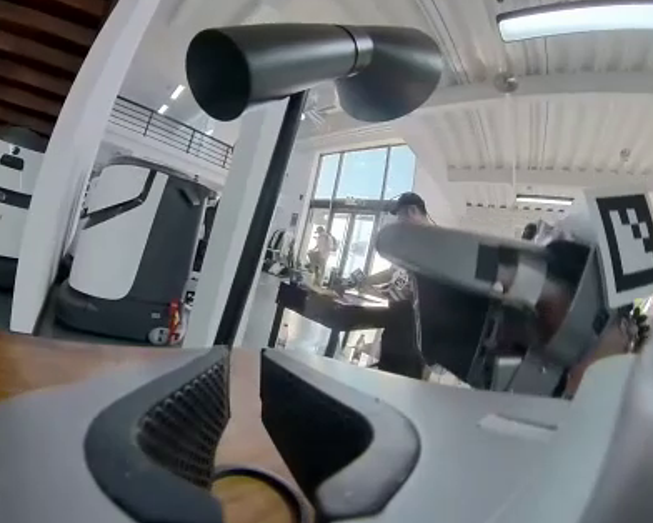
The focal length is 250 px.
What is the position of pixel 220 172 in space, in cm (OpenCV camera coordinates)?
(-278.7, -242.7, 609.1)

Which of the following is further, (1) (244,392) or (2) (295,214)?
(2) (295,214)

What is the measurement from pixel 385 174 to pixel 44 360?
751.9 centimetres

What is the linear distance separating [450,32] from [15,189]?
10.594 feet

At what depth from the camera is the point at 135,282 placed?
1.09m

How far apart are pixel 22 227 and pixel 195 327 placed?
4.209 ft

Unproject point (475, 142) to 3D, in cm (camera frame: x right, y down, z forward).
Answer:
(200.9, -144.1, 302.4)

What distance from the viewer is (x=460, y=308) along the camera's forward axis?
167 mm

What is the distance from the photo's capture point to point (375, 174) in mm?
7138

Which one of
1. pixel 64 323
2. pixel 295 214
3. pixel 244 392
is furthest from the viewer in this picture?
pixel 295 214

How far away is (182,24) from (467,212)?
321.43 inches

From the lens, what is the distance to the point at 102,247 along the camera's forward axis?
0.95 metres

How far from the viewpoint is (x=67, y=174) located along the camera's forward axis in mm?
695

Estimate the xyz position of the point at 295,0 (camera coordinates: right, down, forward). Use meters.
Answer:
(-0.063, -1.591, 1.087)

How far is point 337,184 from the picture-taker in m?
7.81

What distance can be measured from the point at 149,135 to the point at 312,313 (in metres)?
6.28

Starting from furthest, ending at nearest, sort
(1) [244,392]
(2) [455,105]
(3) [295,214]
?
(3) [295,214]
(2) [455,105]
(1) [244,392]

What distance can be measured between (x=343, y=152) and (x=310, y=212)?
2.23 meters

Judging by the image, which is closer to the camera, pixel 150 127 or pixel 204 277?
pixel 204 277

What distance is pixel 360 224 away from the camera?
23.618 feet

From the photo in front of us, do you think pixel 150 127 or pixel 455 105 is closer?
pixel 455 105

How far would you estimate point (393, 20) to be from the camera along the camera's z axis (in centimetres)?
148.1

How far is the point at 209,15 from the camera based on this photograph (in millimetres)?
3827
